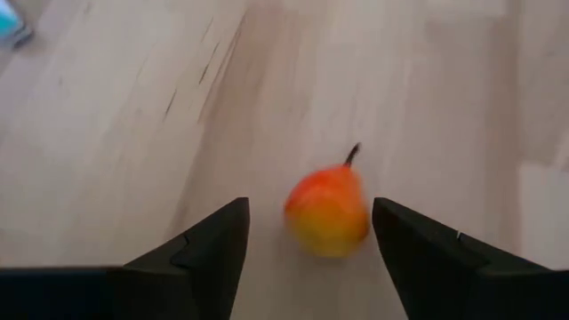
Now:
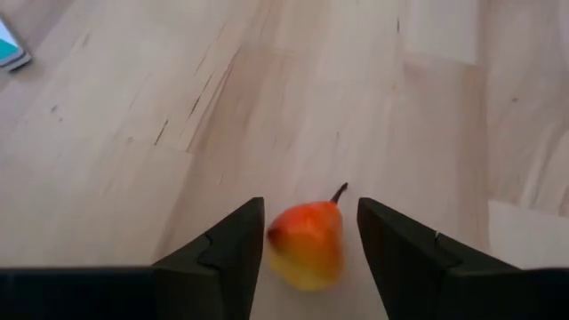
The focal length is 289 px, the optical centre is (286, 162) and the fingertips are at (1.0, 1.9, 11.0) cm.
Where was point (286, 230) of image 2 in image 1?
[301, 199]
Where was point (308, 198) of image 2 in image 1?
[322, 164]
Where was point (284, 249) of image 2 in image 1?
[299, 217]
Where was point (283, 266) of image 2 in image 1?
[298, 232]
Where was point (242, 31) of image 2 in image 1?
out of view
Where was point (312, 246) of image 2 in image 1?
[327, 212]
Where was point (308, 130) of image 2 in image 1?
[322, 94]
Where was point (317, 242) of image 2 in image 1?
[333, 207]
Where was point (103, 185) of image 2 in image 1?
[114, 160]
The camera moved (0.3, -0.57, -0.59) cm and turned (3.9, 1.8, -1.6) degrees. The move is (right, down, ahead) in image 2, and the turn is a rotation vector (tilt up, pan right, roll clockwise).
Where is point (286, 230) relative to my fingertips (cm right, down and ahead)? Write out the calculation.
Same point in image 1: (301, 199)
Lens distortion: small, but the parallax is too slight for a reliable depth
Depth by eye ≈ 10.1 cm
Right of the camera = (x − centre x) × depth / focal length = (286 − 286) × 10.1 / 289 = 0.0 cm
Down from the camera = (y − centre y) × depth / focal length = (230 − 162) × 10.1 / 289 = 2.4 cm
Offset = (right, down, depth) − fingertips = (0.0, 2.4, 10.1) − (1.0, 1.9, 11.0) = (-1.0, 0.5, -0.9) cm
Is that point where the fingertips would close? yes
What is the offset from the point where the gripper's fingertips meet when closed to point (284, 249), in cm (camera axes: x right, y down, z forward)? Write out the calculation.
Same point in image 1: (299, 217)
Lens distortion: small
Without the rotation = (299, 217) rotated by (-3.9, -1.8, 1.6) degrees = (288, 238)
Shift in y = 238 − 249 = -11 px
Pixels from centre = 238 − 162 = 76 px
Depth = (focal length × move down − pixels from centre × move ahead) / shift = (289 × (-0.57) − 76 × (-0.59)) / (-11) = (-164.73 − (-44.84)) / (-11) = -119.89 / (-11) = 10.9 cm
Right of the camera = (x − centre x) × depth / focal length = (284 − 286) × 10.9 / 289 = -0.1 cm
Down from the camera = (y − centre y) × depth / focal length = (249 − 162) × 10.9 / 289 = 3.3 cm
Offset = (right, down, depth) − fingertips = (-0.1, 3.3, 10.9) − (1.0, 1.9, 11.0) = (-1.1, 1.4, -0.1) cm
Is that point where the fingertips would close? maybe
